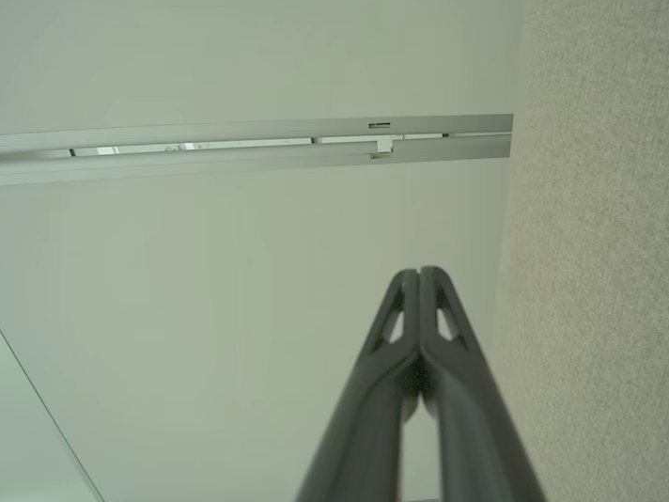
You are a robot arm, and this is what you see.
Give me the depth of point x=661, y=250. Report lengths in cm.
18.2

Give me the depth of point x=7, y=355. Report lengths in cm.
89.1

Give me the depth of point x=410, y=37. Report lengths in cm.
61.6

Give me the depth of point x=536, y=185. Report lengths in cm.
32.6

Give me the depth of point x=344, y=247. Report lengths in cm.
77.7

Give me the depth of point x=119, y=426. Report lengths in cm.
97.6

